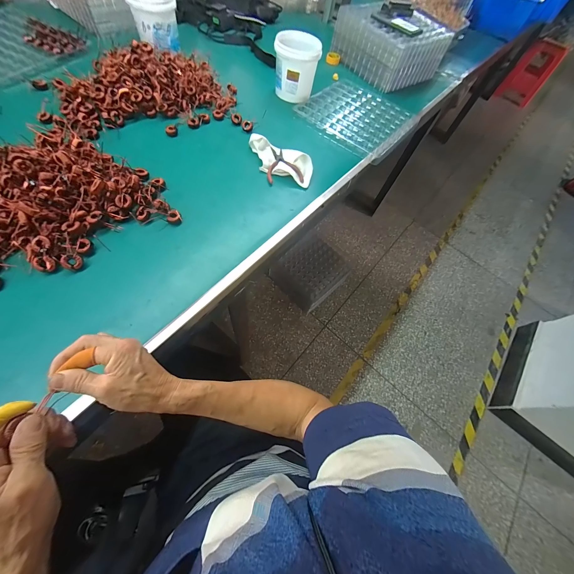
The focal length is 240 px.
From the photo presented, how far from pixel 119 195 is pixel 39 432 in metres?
0.364

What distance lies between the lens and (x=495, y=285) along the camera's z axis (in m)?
1.379

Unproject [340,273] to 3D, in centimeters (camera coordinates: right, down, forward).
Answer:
(24.8, -6.0, 111.3)

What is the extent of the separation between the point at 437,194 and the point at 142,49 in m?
1.744

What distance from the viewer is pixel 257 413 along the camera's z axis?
1.090 ft

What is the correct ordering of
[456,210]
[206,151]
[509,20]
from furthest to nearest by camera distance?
1. [456,210]
2. [509,20]
3. [206,151]

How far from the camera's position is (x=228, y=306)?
0.467m

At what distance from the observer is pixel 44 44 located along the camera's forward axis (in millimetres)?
643

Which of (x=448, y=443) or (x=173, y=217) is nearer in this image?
(x=173, y=217)

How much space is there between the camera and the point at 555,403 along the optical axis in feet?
2.885

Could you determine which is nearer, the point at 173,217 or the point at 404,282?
the point at 173,217

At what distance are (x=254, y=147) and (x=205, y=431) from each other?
24.27 inches

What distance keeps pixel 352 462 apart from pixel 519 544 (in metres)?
1.341

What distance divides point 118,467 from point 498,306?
173.7 cm

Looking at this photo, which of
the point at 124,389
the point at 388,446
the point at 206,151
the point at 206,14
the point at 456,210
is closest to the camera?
the point at 388,446

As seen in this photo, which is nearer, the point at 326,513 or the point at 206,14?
the point at 326,513

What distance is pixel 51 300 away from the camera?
14.78 inches

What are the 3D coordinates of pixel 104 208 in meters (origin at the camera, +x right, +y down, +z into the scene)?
(-0.330, -0.142, 0.435)

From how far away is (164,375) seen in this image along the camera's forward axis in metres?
0.291

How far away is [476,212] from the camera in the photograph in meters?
1.635

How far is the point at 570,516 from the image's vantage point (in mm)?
958

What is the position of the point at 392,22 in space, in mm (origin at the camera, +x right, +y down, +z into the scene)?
(336, -845, 771)

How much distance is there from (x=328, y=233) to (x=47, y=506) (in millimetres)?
1392
